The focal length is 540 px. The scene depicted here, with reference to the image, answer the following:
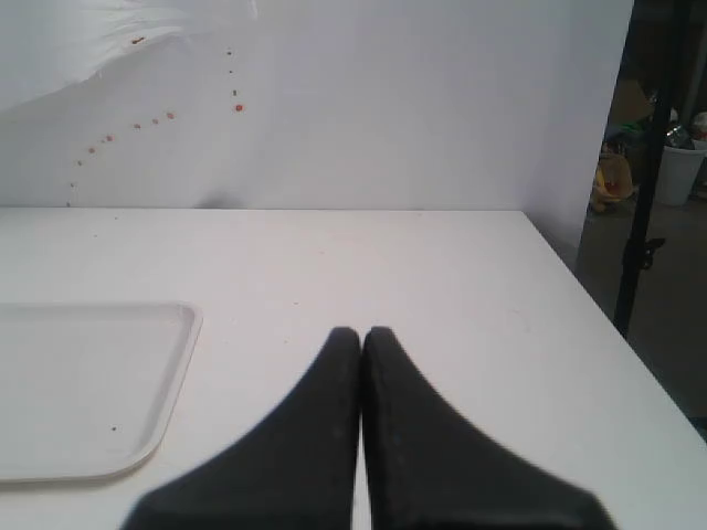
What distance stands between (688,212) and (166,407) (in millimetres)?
2727

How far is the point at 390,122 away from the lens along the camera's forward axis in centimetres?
67.5

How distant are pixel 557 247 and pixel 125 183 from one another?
58.0 centimetres

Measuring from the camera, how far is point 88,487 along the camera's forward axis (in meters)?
0.331

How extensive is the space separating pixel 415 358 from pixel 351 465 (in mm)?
388

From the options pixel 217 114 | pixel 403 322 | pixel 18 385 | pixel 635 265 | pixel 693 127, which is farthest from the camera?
pixel 693 127

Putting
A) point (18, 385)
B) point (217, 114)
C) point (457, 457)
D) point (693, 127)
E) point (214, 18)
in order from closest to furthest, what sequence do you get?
point (457, 457) < point (18, 385) < point (214, 18) < point (217, 114) < point (693, 127)

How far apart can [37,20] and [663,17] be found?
3198mm

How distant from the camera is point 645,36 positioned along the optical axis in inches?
116.85

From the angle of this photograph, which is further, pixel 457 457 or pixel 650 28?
pixel 650 28

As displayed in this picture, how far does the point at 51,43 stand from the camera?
569mm

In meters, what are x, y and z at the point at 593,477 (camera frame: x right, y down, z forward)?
(0.151, 0.147, 0.343)

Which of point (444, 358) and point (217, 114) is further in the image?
point (217, 114)

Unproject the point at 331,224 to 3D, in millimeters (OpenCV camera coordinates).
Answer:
(-26, -23, 692)

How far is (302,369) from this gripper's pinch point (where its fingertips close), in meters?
0.324

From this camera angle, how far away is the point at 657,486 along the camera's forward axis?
0.338 meters

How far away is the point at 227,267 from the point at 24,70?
0.296m

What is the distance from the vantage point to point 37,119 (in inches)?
26.29

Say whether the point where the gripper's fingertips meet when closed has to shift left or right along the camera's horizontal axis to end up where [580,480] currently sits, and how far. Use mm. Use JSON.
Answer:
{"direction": "right", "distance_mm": 140}

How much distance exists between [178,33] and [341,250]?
303 millimetres

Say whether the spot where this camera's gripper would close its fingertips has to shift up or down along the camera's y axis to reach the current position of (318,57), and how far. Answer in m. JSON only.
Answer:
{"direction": "up", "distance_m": 0.250}

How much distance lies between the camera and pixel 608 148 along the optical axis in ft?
8.670

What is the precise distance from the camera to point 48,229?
66.1 cm

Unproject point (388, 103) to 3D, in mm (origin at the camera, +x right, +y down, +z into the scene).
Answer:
(44, -170, 664)

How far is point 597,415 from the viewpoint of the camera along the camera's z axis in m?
0.393

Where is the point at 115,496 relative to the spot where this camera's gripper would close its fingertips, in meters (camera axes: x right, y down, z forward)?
(-0.142, 0.117, 0.206)

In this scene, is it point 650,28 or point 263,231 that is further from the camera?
point 650,28
